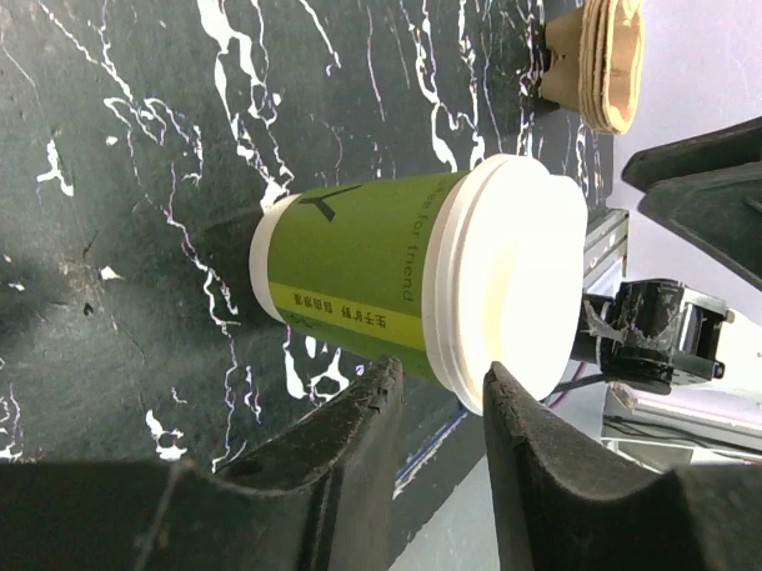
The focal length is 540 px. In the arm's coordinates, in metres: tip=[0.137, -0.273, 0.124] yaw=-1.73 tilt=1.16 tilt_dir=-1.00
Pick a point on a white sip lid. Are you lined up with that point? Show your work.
White sip lid: at (504, 259)
Where the gripper would land if lowered vertically: (189, 318)
Error right in the picture ≈ 0.023 m
Error up in the picture ≈ 0.028 m
Picture right, in the arm's axes = (cos(yaw), sin(yaw)) = (cos(-1.73), sin(-1.73)) = (-0.159, -0.987)
Picture up, in the arm's axes = (-sin(yaw), cos(yaw)) = (0.987, -0.159)
Move = error right × picture right + error up × picture up = 0.023 × (-0.159, -0.987) + 0.028 × (0.987, -0.159) = (0.024, -0.027) m
Goal = tip + move = (0.137, -0.273) + (0.024, -0.027) = (0.161, -0.300) m
Length of the move = √(0.024² + (-0.027)²) = 0.036 m
Lined up (within 0.02 m)? 0.036 ≥ 0.02, so no
